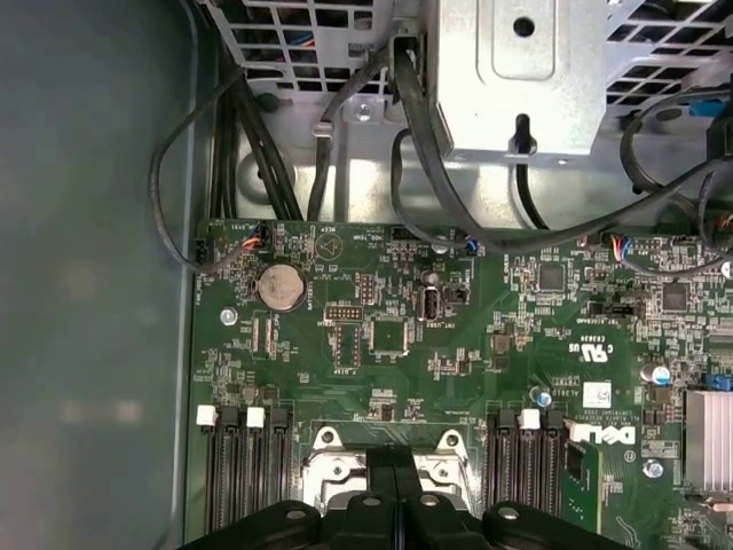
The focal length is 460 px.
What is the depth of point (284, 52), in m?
0.180
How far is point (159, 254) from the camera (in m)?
0.175
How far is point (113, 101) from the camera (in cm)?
14.0
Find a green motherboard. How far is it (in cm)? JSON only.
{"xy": [378, 335], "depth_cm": 20.5}
